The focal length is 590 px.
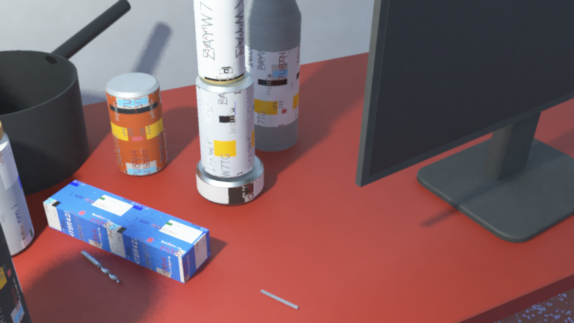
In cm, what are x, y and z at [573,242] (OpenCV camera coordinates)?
(33.3, 9.4, 68.8)

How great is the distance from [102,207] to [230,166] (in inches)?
5.98

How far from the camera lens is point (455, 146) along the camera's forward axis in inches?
25.77

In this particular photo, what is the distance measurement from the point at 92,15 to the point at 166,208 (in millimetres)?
518

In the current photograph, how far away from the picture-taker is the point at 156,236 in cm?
62.4

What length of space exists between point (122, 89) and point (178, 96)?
253mm

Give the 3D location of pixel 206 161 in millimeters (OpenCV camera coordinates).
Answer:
(-97, 0, 714)

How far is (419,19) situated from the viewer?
52.2 centimetres

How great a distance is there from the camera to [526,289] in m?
0.623

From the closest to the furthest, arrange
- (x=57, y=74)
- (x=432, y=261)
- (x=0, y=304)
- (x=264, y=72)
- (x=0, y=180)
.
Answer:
(x=0, y=304) < (x=0, y=180) < (x=432, y=261) < (x=264, y=72) < (x=57, y=74)

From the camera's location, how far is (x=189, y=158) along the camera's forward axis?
818mm

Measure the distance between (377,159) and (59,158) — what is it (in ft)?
1.350

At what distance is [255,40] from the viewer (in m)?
0.754

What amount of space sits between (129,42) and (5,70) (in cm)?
32.4

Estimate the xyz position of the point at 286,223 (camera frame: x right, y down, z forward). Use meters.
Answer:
(0.000, 0.074, 0.706)

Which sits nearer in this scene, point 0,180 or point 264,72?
point 0,180

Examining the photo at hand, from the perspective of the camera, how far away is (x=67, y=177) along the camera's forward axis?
77.3 centimetres

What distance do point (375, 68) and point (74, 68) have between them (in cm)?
44.7

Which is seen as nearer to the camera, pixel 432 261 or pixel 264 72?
pixel 432 261

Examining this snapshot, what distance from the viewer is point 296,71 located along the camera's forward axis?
0.791 meters

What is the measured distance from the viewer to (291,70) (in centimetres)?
78.1

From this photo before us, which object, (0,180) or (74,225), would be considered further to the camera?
(74,225)

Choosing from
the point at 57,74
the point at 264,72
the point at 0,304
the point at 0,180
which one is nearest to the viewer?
the point at 0,304
